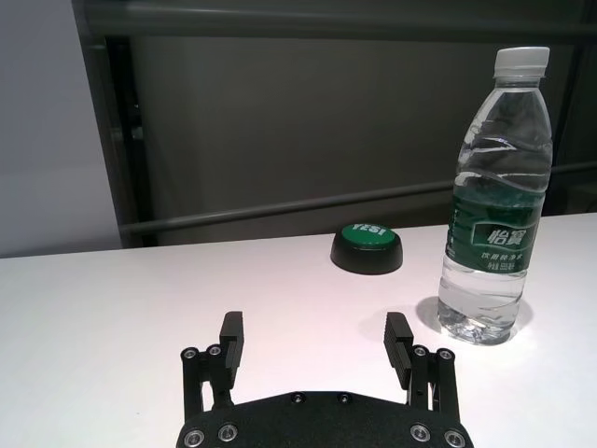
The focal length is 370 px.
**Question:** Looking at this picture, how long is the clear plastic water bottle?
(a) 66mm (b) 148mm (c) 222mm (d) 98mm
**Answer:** (c)

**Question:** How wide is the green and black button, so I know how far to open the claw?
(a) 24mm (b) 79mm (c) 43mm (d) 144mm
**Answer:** (b)

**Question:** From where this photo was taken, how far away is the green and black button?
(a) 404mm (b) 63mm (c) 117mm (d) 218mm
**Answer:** (a)

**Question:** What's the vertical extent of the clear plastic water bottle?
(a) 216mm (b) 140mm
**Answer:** (a)

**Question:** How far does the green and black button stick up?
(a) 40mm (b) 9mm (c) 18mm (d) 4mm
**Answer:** (a)

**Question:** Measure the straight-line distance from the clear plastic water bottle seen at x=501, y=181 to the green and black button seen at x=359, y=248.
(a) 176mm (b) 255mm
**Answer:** (a)

